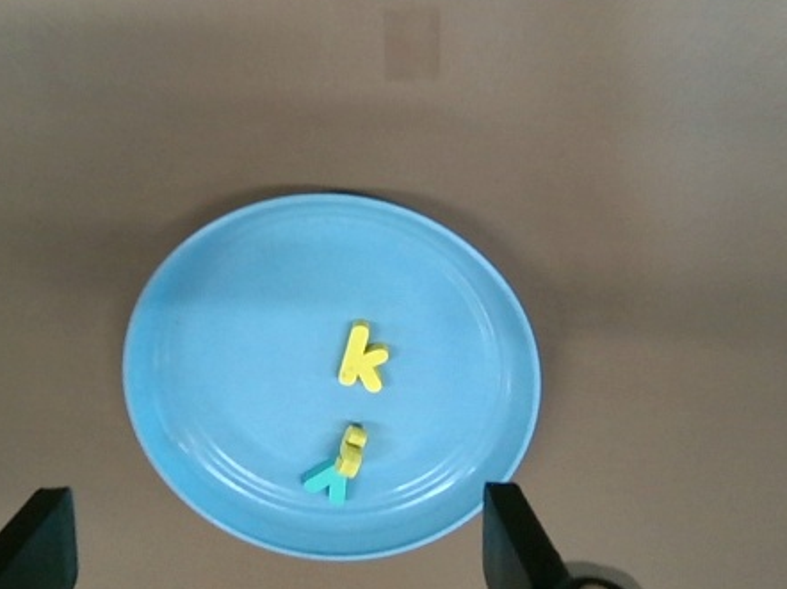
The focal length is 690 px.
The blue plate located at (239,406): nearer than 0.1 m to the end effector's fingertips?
No.
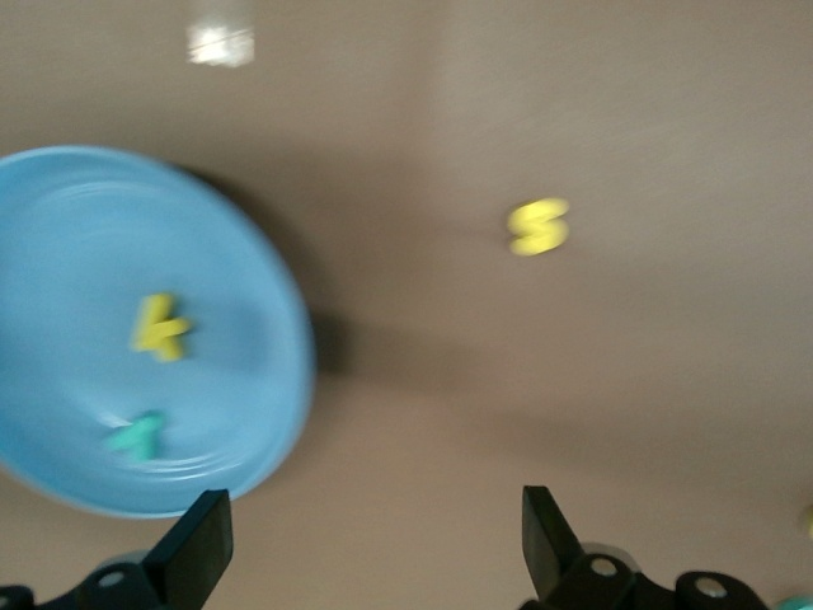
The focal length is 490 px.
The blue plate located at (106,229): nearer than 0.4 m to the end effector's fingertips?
Yes.
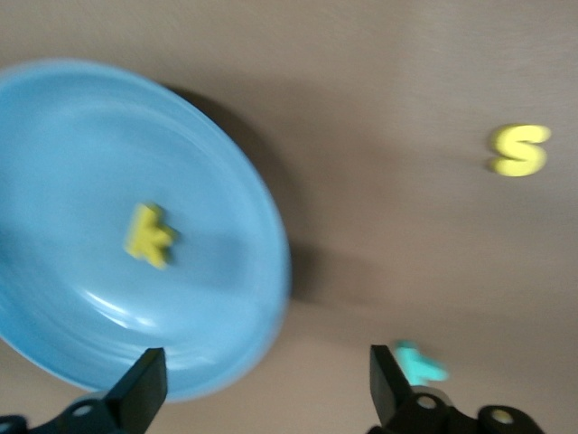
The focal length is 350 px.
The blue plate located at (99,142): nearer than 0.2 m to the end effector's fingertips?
Yes.
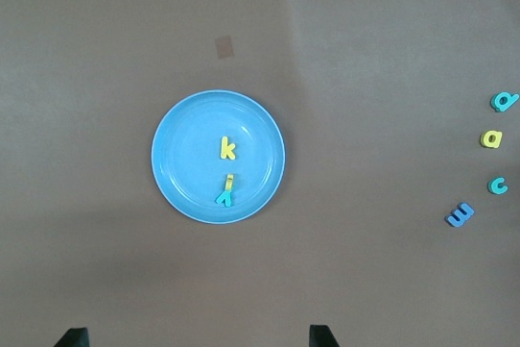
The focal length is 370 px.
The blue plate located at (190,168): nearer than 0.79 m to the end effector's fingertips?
Yes.
